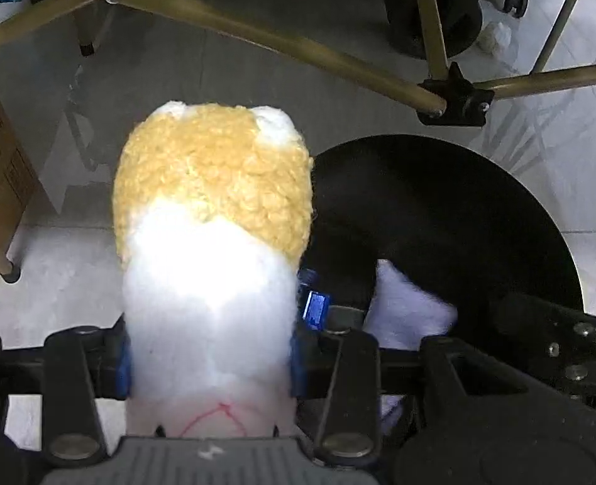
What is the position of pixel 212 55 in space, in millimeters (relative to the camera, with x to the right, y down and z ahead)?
(-137, -313, 734)

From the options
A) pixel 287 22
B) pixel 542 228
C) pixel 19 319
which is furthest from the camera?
pixel 287 22

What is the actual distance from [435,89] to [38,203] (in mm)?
525

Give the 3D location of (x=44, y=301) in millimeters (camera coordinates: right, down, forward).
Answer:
(-300, 77, 503)

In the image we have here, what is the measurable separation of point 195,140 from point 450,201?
0.853ft

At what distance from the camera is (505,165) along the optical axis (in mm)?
694

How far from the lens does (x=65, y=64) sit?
0.69m

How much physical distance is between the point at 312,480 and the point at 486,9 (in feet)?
3.63

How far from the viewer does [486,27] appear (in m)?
0.81

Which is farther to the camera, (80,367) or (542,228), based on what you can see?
(542,228)

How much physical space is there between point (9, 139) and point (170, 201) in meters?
0.50

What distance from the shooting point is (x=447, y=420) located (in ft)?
0.22

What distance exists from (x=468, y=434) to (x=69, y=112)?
2.380ft

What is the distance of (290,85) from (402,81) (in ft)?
1.59

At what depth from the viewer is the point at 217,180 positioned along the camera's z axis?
0.12m

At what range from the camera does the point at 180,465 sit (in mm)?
57

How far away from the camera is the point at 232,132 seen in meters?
0.12

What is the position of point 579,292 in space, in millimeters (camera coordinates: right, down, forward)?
(187, 37, 268)

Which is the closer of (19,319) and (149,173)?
(149,173)

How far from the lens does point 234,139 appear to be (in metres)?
0.12

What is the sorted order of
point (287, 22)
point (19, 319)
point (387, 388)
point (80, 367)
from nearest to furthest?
point (80, 367)
point (387, 388)
point (19, 319)
point (287, 22)

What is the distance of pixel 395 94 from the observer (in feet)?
0.87
